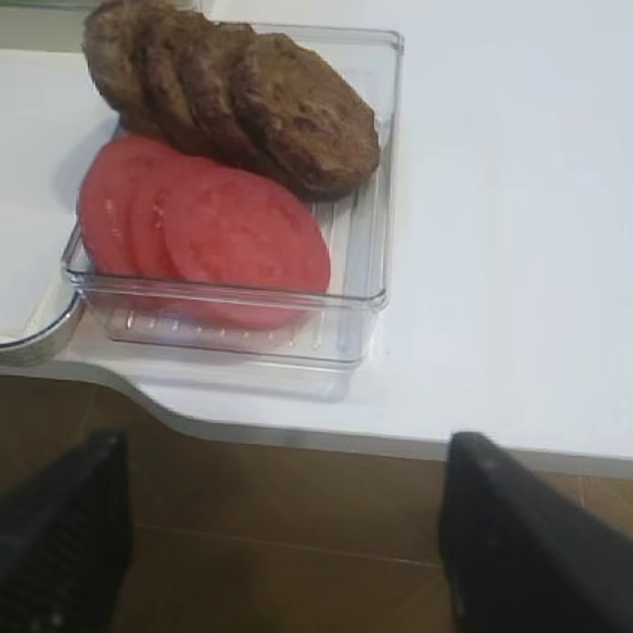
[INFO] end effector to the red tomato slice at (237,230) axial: 8 inches
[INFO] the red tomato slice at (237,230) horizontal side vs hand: Left
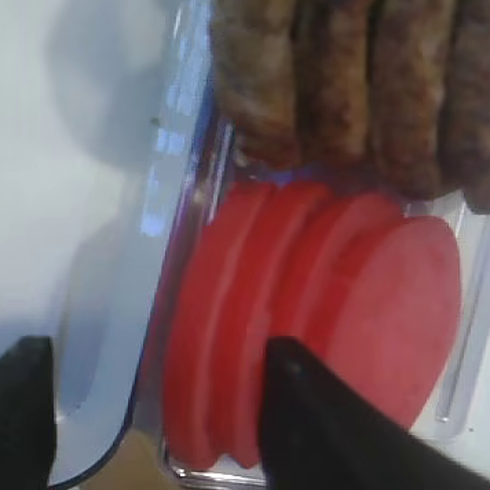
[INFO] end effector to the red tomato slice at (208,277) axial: 2 inches
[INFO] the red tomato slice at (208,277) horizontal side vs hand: Right
